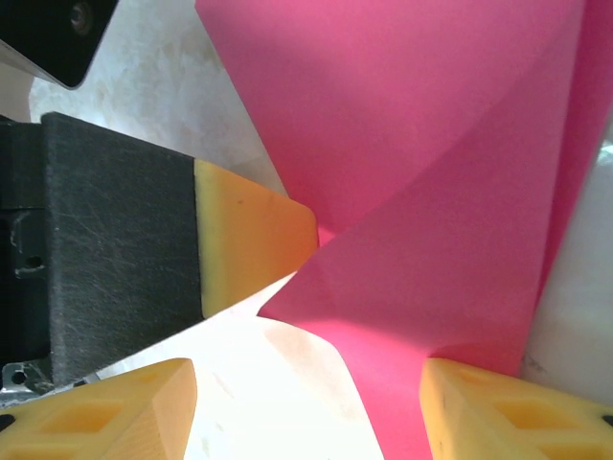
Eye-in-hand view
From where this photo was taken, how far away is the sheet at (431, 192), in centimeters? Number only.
9.0
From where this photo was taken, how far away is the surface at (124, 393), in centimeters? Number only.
7.2
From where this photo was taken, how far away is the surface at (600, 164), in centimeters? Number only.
6.8
